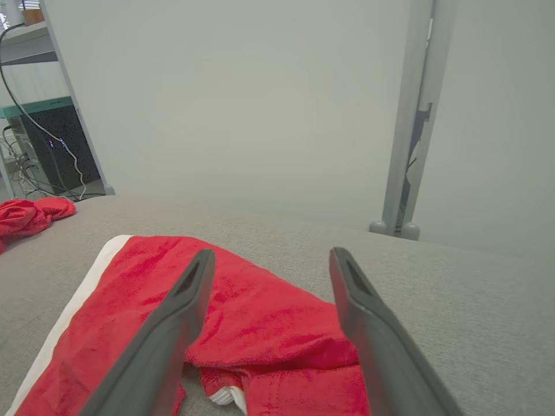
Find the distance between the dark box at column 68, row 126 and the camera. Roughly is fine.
approx. 1.66 meters

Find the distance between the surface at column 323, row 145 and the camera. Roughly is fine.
approx. 0.68 meters

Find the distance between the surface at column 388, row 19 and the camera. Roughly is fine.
approx. 0.54 meters

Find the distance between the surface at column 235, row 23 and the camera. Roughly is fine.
approx. 0.64 meters

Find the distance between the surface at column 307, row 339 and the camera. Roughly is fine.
approx. 0.17 meters

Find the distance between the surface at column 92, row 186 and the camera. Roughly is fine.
approx. 1.77 meters

